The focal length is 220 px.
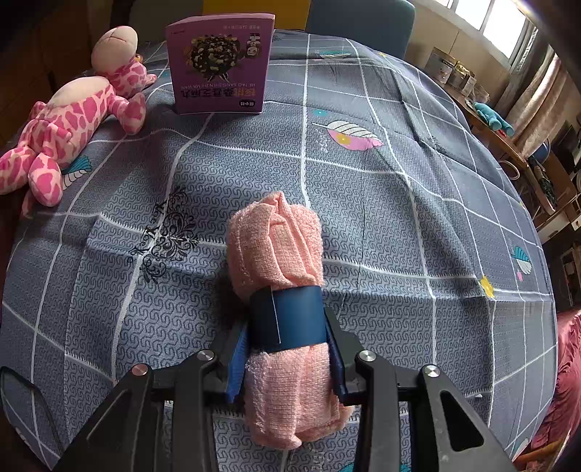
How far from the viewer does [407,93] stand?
280mm

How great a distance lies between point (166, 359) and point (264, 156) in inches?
6.82

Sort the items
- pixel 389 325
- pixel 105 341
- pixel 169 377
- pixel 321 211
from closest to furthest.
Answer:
pixel 169 377 < pixel 105 341 < pixel 389 325 < pixel 321 211

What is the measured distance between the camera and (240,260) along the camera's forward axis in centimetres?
10.4

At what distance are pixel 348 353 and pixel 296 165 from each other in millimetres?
157

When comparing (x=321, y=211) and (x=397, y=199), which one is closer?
(x=321, y=211)

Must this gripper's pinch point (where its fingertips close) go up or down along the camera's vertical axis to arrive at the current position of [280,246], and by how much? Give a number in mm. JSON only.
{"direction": "up", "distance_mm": 40}

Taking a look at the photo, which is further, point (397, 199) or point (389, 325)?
point (397, 199)

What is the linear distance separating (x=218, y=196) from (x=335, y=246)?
0.091 metres

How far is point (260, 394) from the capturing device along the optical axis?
0.259 ft

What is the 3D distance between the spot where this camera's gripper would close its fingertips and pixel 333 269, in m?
0.043

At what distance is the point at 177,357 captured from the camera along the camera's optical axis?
10.4 centimetres

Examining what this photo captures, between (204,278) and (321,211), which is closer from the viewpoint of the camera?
(204,278)

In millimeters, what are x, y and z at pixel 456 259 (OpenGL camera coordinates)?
(160, -5, -164)

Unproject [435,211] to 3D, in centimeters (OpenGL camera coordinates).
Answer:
(15.0, 4.2, -18.4)

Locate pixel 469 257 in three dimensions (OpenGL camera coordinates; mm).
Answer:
(190, -4, -172)

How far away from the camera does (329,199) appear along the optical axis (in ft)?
0.561

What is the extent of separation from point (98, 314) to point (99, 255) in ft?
0.139

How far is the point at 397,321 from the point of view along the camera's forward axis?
133 millimetres

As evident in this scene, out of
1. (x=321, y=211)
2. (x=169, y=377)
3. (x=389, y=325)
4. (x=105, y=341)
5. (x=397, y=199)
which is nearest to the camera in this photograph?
(x=169, y=377)

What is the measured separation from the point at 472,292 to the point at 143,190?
0.294 m

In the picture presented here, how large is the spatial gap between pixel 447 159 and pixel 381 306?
0.906ft

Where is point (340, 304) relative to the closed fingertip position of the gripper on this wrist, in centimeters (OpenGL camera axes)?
(3.3, 0.5, -0.5)

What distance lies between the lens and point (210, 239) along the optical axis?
0.456 feet

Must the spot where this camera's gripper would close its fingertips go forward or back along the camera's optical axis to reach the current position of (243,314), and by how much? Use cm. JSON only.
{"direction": "back", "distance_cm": 2.4}

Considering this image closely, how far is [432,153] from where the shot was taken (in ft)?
0.791

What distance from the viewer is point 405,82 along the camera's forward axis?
28.4 cm
